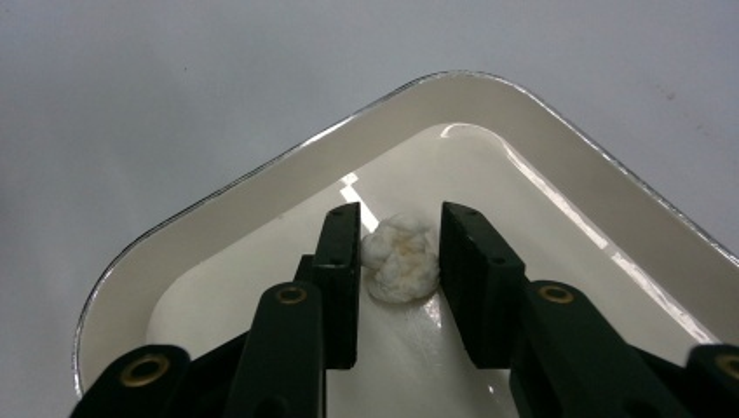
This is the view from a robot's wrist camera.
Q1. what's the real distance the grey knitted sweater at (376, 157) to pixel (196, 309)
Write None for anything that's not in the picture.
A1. None

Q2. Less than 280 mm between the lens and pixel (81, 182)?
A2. Yes

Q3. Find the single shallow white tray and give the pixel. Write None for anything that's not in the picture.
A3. (264, 185)

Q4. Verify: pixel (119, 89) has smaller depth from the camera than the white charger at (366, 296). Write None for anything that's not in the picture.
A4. None

